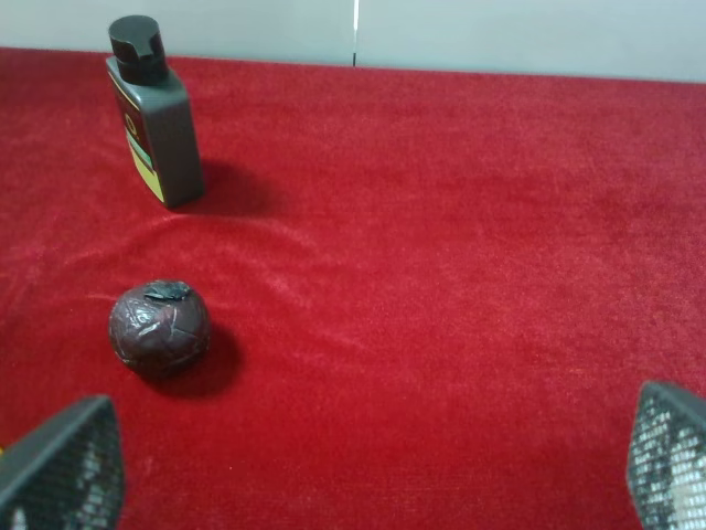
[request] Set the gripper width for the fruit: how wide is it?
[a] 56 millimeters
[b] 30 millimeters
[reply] a
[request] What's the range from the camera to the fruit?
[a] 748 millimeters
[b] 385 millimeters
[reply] b
